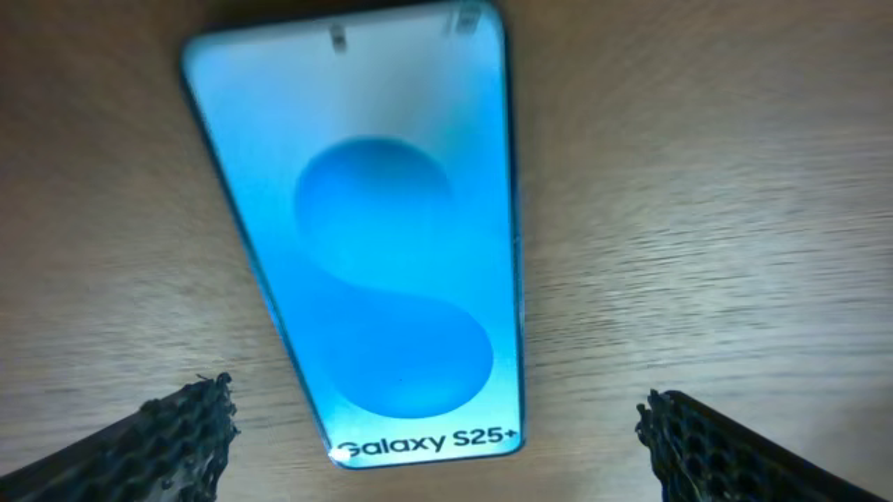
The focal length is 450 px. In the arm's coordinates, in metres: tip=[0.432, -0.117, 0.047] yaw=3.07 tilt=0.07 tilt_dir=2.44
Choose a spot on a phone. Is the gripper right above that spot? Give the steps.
Phone: at (352, 103)
Going straight down, the gripper lands at: (435, 299)
Error right in the image: about -0.019 m
Error up in the image: about 0.056 m
Image right, in the arm's axes = (cos(yaw), sin(yaw)) = (cos(3.07), sin(3.07)) = (-0.997, 0.072)
Image up, in the arm's axes = (-sin(yaw), cos(yaw)) = (-0.072, -0.997)
Move = error right * image right + error up * image up = -0.019 * (-0.997, 0.072) + 0.056 * (-0.072, -0.997) = (0.015, -0.057) m
Goal = tip + move = (0.432, -0.117) + (0.015, -0.057) = (0.447, -0.174) m
Distance to move = sqrt(0.015^2 + (-0.057)^2) = 0.059 m
Lined up (within 0.02 m)? 0.059 >= 0.02, so no
